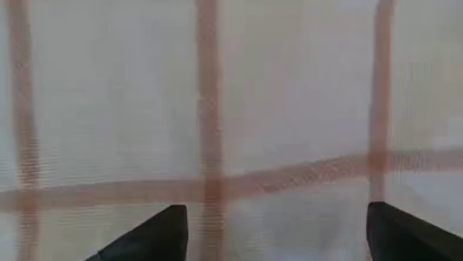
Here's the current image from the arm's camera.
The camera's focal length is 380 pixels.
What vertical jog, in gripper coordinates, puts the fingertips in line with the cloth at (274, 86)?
Up: 1.4 inches.
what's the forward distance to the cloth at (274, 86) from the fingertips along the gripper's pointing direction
0.9 inches.
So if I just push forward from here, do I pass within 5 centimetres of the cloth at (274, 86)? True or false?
true
